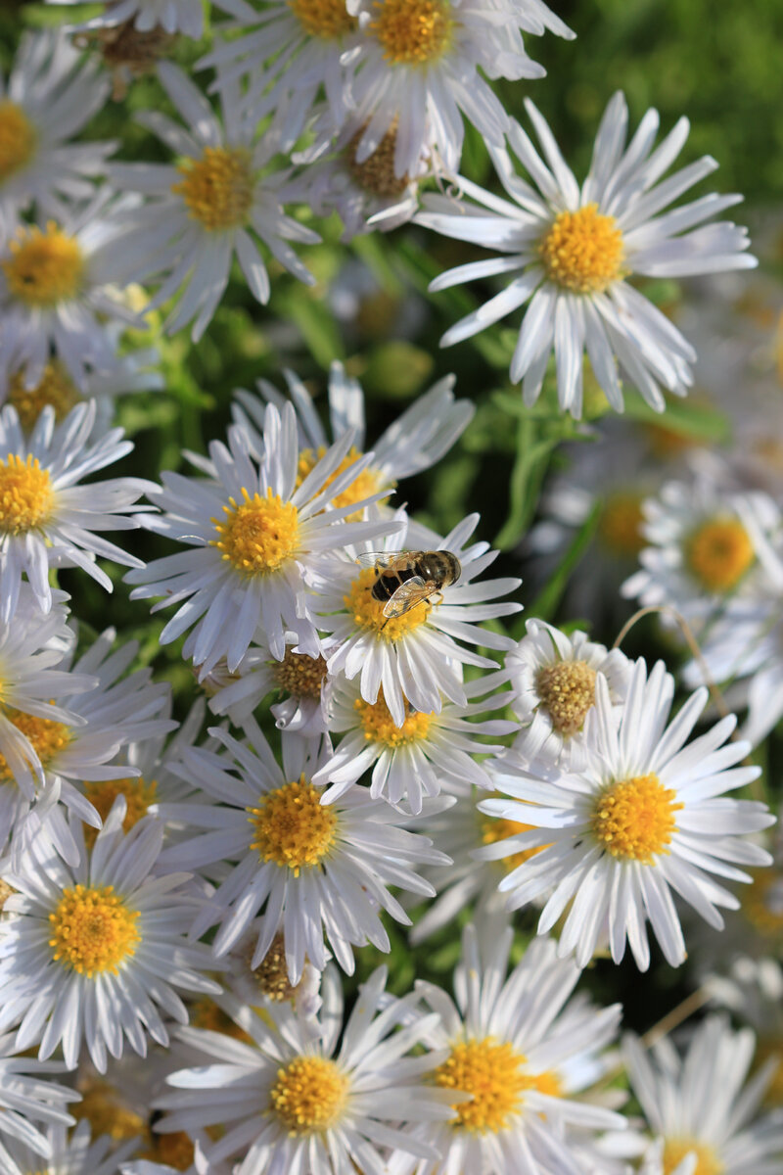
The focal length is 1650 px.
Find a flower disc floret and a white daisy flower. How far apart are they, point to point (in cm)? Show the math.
Flower disc floret: at (484, 1083), depth ≈ 17.6 cm
White daisy flower: at (589, 255), depth ≈ 18.3 cm
Gap in the image plane ≈ 9.1 cm
Depth gap = 18.3 − 17.6 = 0.7 cm
Total distance = √(gap in the image plane² + depth gap²) = √(9.1² + 0.7²) = 9.1 cm
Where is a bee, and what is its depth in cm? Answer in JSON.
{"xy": [410, 577], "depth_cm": 16.2}
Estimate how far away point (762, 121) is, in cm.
24.2
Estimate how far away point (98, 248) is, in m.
0.201
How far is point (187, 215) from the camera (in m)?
0.194
